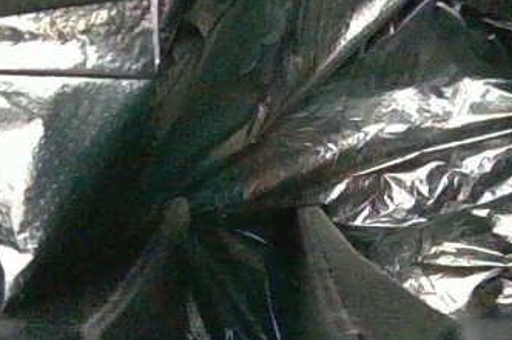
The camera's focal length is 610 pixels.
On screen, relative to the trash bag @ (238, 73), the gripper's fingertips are lower.
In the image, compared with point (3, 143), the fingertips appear lower.
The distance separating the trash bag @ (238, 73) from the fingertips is 4.6 cm.
